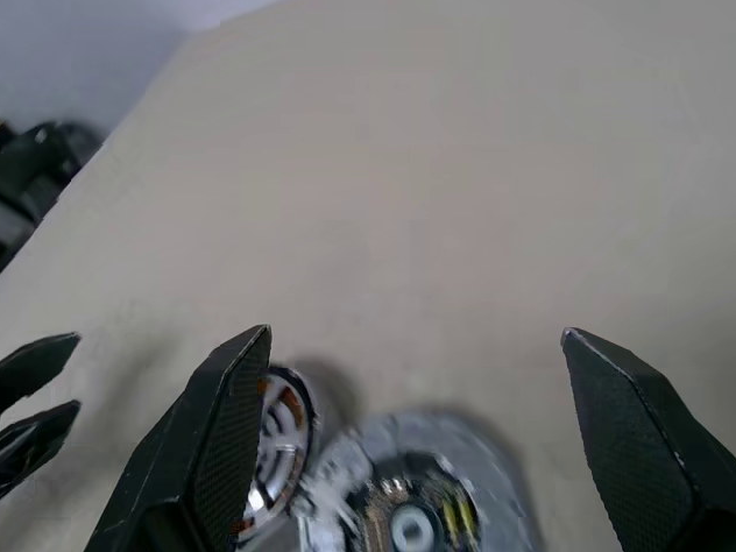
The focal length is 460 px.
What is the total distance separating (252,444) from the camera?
8.8cm

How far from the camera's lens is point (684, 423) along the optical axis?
0.072 meters

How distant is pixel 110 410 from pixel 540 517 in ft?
0.940

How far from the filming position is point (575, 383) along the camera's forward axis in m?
0.098

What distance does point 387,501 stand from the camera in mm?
173

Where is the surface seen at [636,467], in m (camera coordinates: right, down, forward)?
(0.043, 0.031, 0.074)

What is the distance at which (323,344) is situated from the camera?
9.87 inches

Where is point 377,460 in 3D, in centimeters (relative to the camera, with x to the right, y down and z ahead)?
(0.4, 7.1, 17.8)

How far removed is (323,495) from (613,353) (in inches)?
5.23

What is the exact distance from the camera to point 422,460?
0.174 metres

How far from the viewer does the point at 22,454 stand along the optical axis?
235 millimetres

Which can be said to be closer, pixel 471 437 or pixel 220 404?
pixel 220 404

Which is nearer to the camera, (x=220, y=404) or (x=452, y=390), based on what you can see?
(x=220, y=404)

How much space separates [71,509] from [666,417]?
13.16 inches

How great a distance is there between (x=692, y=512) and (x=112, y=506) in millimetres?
78

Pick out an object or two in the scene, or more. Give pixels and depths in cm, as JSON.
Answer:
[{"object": "lid", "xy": [404, 508], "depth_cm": 16.9}]

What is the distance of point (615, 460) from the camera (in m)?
0.081
